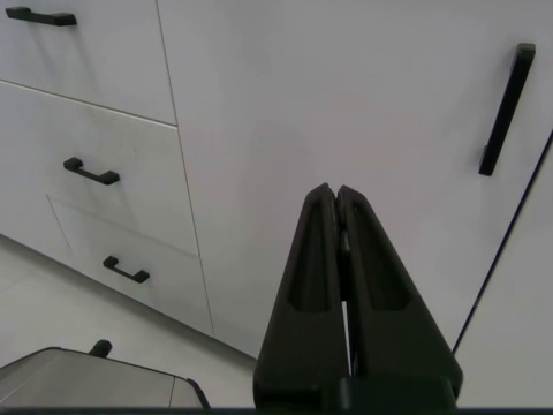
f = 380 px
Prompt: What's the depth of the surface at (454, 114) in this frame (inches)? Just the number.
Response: 11.6

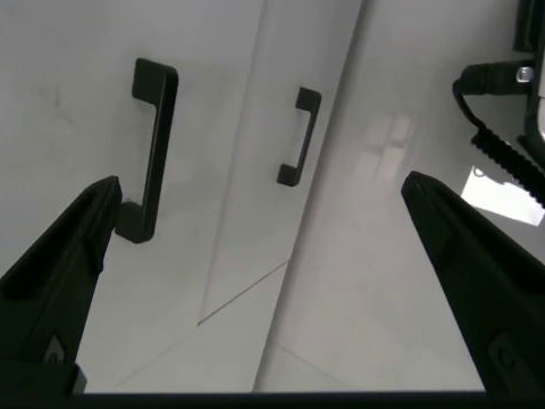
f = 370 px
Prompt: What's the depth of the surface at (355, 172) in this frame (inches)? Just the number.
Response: 22.4

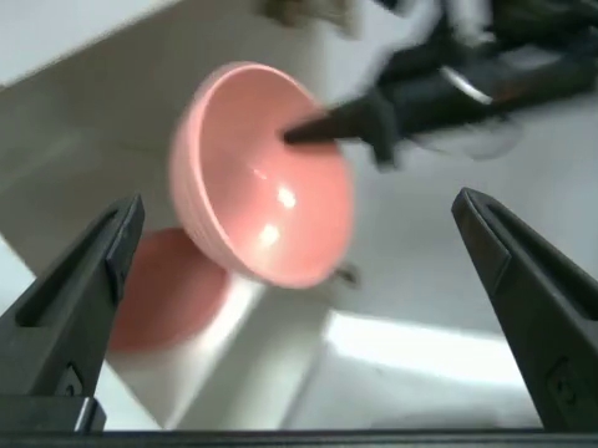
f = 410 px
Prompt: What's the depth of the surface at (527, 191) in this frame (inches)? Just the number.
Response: 19.9

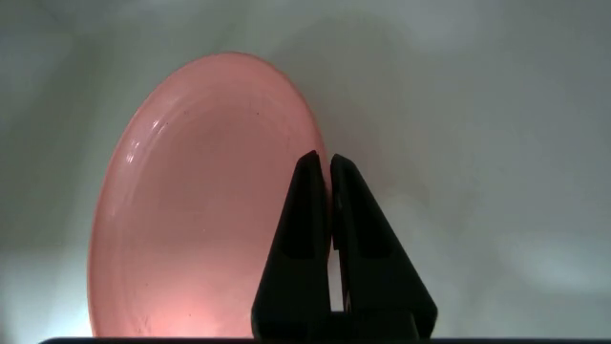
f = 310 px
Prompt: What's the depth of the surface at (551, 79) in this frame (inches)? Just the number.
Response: 4.7

